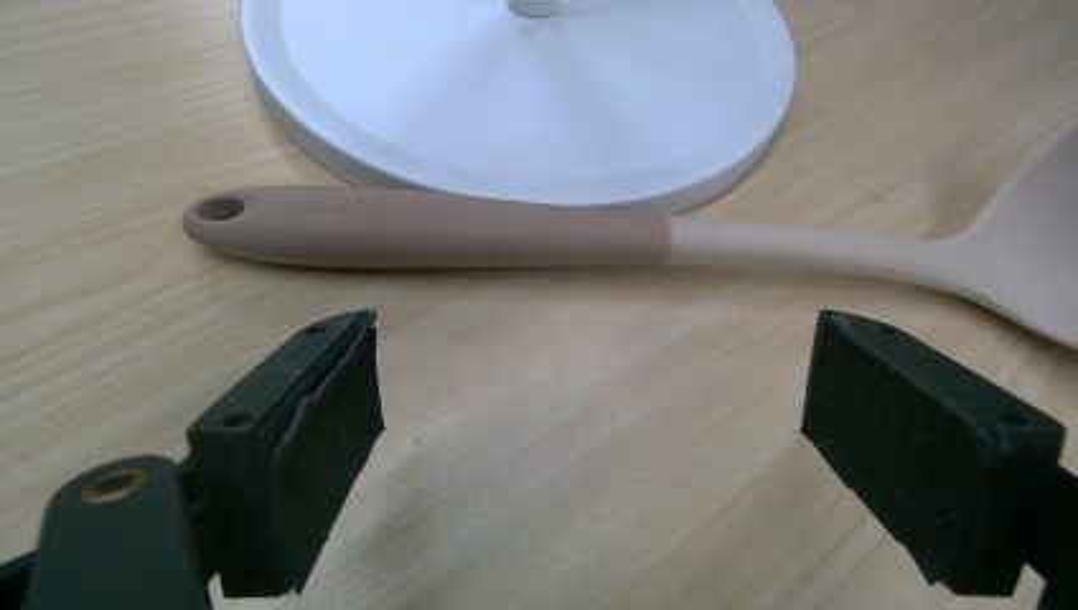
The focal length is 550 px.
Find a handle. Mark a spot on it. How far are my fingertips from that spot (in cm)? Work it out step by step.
Where the fingertips would meet: at (586, 342), depth ≈ 11.4 cm
Handle: at (298, 224), depth ≈ 14.5 cm
Forward = object depth - fingertip depth = 14.5 - 11.4 = 3.1 cm
Right of the fingertips ≈ -7.3 cm
Down from the fingertips ≈ -2.9 cm
Distance = √(forward² + right² + down²) = √(3.1² + (-7.3)² + (-2.9)²) = 8.4 cm
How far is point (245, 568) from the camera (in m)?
0.067
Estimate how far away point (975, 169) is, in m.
0.209
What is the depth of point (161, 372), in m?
0.136
